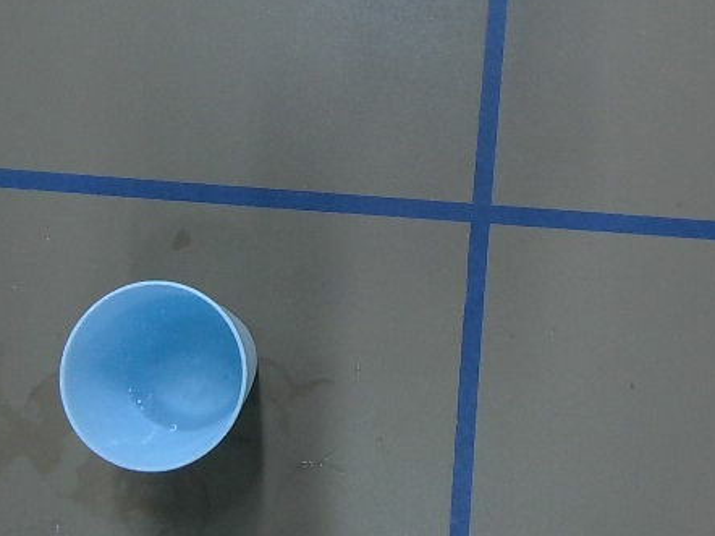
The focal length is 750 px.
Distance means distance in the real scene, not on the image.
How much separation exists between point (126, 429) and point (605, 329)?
0.776ft

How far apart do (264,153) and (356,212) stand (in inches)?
2.27

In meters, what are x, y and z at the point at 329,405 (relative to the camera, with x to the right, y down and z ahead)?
(-0.014, 0.070, 0.384)

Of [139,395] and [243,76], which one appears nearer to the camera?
[139,395]

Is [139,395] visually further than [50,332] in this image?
No

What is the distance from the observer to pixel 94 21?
1.298 feet

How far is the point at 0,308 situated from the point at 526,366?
274mm

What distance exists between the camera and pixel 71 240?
39.3 centimetres

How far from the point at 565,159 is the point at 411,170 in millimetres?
80

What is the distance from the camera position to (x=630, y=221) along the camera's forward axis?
381 mm

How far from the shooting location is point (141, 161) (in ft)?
1.287

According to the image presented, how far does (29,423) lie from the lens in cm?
39.0

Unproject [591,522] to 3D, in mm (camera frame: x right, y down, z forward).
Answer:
(118, 128, 377)

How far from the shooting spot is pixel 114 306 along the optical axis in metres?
0.316

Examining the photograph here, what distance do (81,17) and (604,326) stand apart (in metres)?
0.318

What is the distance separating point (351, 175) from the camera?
1.272ft

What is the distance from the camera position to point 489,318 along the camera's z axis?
38.2cm

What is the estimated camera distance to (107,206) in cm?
39.3

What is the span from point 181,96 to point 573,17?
0.688 ft

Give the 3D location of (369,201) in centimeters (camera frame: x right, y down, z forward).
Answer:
(0.6, -3.5, 38.7)
